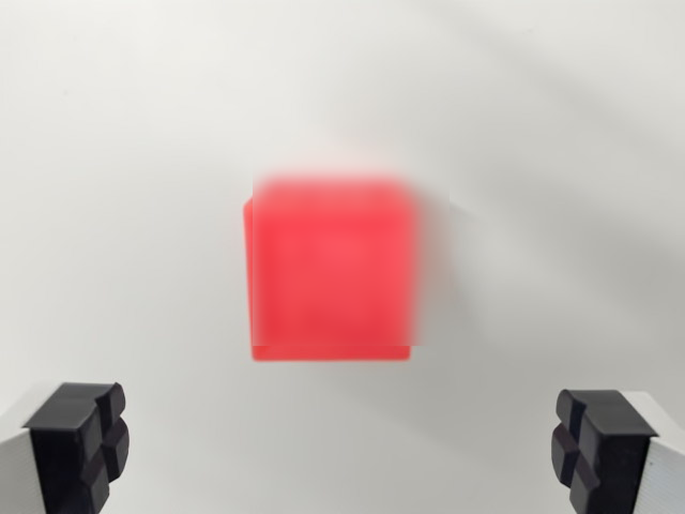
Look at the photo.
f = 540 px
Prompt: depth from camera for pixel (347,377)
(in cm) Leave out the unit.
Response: 23.4

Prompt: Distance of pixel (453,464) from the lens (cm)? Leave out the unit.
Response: 24.6

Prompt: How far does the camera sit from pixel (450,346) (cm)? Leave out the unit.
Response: 23.0

